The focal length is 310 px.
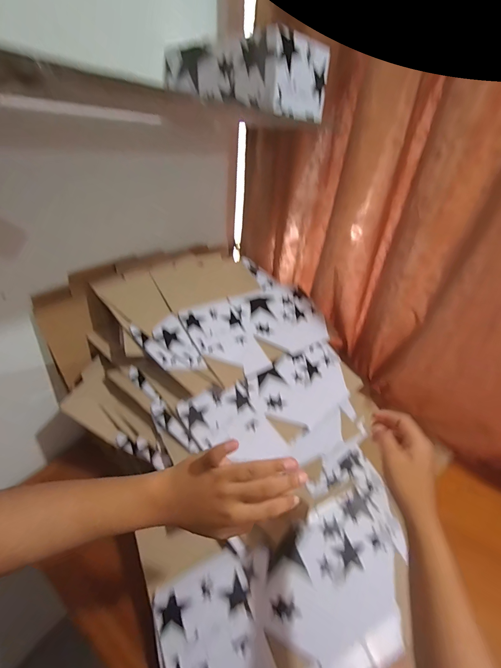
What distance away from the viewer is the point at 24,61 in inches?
8.58

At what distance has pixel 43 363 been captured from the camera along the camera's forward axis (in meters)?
0.667

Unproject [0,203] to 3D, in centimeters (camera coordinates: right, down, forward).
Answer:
(-40.6, -21.3, 49.6)

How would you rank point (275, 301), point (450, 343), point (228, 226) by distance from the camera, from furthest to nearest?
1. point (228, 226)
2. point (275, 301)
3. point (450, 343)

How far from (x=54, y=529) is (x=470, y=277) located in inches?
28.69

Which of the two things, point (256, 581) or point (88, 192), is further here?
point (88, 192)

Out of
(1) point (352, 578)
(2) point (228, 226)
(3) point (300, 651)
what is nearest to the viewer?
(3) point (300, 651)

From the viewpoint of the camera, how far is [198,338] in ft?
2.135

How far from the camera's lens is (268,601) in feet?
1.615

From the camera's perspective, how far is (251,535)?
0.532m

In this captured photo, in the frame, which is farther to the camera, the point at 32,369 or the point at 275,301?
the point at 275,301

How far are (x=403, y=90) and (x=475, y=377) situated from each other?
0.587 metres

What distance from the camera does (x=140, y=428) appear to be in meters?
0.604

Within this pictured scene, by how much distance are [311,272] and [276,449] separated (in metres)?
0.529

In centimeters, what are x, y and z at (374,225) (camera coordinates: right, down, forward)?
(28.4, -24.8, 70.0)

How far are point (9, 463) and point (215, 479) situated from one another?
677mm

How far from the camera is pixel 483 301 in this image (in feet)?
1.899

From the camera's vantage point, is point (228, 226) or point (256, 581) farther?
point (228, 226)

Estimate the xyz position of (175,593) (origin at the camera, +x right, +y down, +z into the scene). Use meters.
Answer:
(-0.121, 0.414, 0.488)

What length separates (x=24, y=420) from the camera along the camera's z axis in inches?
27.49

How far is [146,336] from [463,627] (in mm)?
595

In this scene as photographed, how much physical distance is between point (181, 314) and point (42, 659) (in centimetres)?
133.8

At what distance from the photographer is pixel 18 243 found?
53.7 cm
